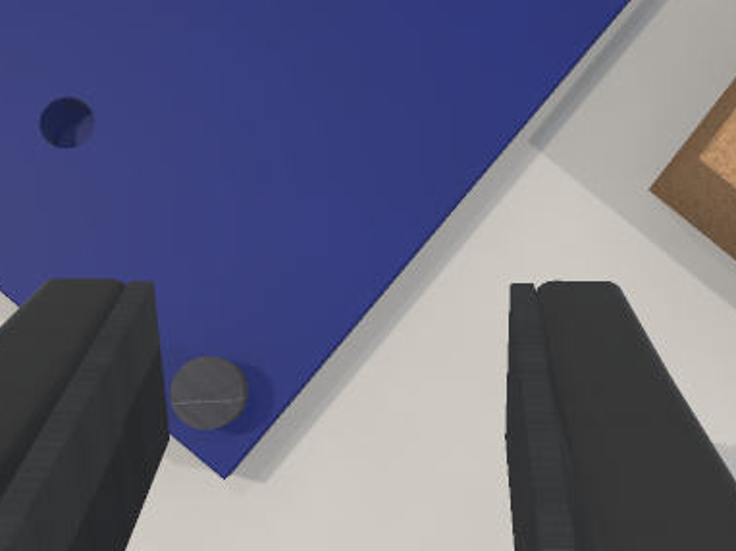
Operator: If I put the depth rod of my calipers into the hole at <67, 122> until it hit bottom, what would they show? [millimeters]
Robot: Approximately 12 millimeters
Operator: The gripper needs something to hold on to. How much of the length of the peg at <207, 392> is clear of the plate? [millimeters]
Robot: Approximately 11 millimeters
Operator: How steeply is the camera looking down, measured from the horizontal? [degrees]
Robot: Approximately 85°
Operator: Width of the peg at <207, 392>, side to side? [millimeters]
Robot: Approximately 16 millimeters
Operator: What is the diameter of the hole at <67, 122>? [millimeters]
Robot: Approximately 12 millimeters
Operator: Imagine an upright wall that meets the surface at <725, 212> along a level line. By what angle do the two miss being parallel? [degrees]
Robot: Approximately 0°
